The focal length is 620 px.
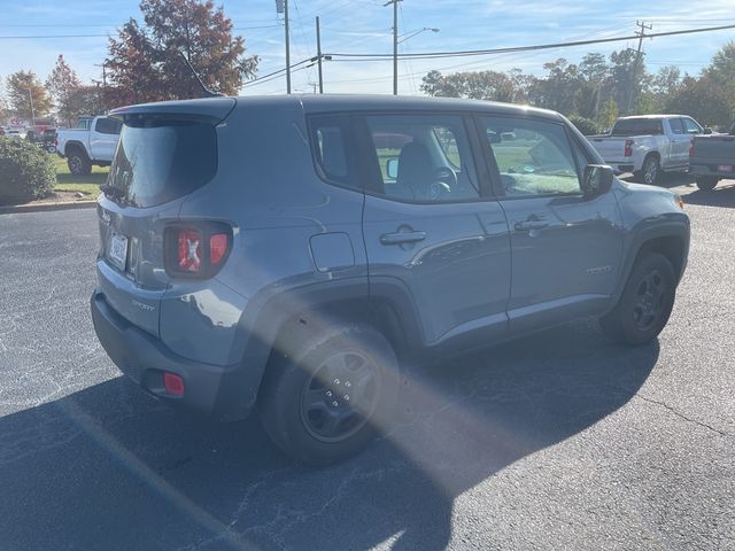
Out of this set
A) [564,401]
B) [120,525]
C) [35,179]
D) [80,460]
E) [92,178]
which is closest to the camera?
[120,525]

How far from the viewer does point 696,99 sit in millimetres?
37500

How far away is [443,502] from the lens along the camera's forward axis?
2.99 m

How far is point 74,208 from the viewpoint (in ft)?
42.2

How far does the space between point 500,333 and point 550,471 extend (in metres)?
0.95

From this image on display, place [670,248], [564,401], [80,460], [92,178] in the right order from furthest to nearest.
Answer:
[92,178] > [670,248] > [564,401] > [80,460]

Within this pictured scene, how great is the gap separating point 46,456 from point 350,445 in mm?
1652

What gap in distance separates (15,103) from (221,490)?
91.8 meters

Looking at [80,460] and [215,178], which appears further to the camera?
[80,460]

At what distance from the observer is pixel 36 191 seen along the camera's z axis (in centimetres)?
1293

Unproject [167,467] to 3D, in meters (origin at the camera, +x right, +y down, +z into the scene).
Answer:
(-1.06, 1.01, 3.28)

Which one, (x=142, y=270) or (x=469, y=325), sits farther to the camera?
(x=469, y=325)

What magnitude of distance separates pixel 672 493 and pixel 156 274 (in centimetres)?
269

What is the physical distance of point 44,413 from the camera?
3838mm

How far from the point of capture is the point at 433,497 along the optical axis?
3.03m

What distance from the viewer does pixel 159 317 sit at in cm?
286

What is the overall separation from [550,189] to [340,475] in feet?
7.49

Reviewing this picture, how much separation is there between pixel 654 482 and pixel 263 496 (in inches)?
76.7

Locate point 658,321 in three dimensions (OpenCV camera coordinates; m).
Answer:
(2.32, 0.37, 4.96)

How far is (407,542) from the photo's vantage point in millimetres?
2705

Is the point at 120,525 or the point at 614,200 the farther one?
the point at 614,200

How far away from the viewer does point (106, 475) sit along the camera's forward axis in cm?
318

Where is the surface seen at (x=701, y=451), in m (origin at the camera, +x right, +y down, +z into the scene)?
(1.83, 0.97, 3.41)
